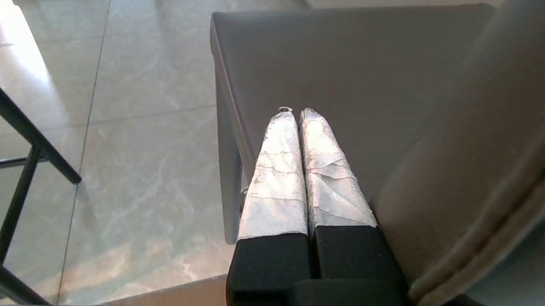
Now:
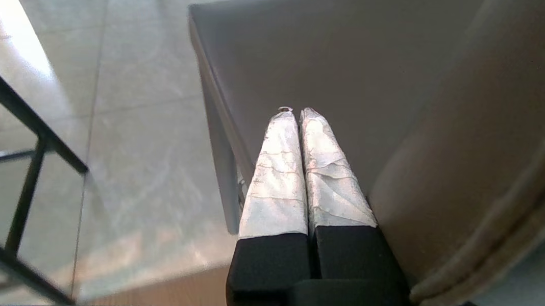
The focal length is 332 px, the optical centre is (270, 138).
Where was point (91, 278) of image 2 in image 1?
[77, 290]
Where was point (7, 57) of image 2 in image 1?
[6, 65]
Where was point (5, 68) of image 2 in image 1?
[3, 75]
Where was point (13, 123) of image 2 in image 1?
[8, 130]
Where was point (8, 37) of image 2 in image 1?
[8, 45]
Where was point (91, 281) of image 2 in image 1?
[77, 292]
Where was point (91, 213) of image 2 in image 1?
[81, 224]
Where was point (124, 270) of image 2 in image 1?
[111, 282]
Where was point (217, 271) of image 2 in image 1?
[207, 283]
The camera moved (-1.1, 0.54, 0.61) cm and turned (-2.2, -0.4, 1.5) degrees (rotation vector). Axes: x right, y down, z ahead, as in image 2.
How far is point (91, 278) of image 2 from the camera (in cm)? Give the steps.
Same point in image 1: (77, 290)
Lens distortion: small
Without the rotation = (77, 290) rotated by (2.2, 0.4, -1.5) degrees = (87, 279)
Shift in x = 87 - 91 = -4 px, too small to triangulate
Depth by eye ≈ 73.9 cm
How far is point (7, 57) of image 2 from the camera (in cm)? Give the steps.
Same point in image 1: (6, 65)
Lens distortion: small
Without the rotation = (6, 65) rotated by (2.2, 0.4, -1.5) degrees = (5, 59)
Shift in x = 5 - 7 = -2 px, too small to triangulate
Depth by eye ≈ 127.5 cm
